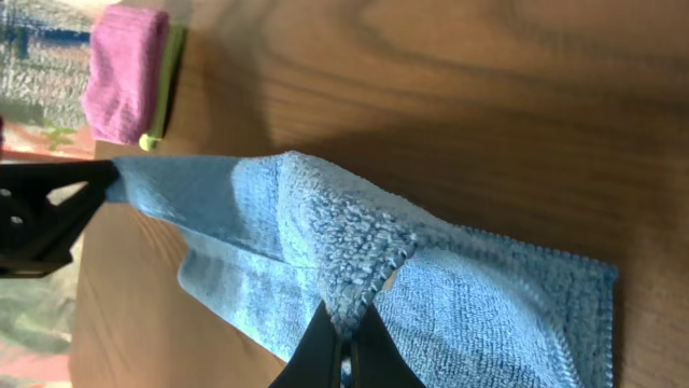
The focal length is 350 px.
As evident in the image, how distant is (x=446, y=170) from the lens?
158mm

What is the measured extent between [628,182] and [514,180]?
0.035 meters

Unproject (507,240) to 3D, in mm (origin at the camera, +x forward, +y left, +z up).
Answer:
(135, -65, -19)

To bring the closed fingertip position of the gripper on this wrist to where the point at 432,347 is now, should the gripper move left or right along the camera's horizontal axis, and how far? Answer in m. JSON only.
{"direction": "right", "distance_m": 0.040}

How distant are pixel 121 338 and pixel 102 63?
38.5cm

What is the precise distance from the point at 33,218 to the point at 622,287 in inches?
12.79

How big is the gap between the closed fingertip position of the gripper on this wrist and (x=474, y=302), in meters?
0.069

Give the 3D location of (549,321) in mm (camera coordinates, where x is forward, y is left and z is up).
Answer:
(119, -71, -44)

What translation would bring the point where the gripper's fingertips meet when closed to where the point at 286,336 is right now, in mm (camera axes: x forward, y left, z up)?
(119, 33, -54)

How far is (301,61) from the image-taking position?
23.8 cm

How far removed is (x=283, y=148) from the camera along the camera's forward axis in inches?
9.74

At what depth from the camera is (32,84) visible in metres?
0.840

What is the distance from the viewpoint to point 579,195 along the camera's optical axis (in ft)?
0.396

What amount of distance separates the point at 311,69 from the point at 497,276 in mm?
170

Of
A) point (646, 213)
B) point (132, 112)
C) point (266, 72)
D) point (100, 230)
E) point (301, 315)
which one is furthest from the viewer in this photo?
point (100, 230)

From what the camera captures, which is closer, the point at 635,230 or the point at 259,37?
the point at 635,230

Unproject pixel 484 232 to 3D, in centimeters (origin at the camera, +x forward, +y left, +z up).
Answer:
(14.2, -5.9, -1.6)

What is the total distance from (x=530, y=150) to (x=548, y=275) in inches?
1.84

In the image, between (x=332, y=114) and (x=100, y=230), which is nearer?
(x=332, y=114)

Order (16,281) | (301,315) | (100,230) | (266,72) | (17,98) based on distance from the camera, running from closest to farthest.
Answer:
(301,315), (266,72), (100,230), (17,98), (16,281)

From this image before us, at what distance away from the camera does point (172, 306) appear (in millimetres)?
374

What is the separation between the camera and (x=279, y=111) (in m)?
0.254

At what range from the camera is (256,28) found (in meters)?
0.285

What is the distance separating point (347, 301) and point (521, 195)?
0.091m

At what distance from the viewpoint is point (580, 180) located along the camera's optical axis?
0.121 metres

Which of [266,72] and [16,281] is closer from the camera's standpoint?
[266,72]

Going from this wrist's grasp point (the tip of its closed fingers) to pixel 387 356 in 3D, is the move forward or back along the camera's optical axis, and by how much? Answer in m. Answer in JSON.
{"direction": "back", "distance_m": 0.033}
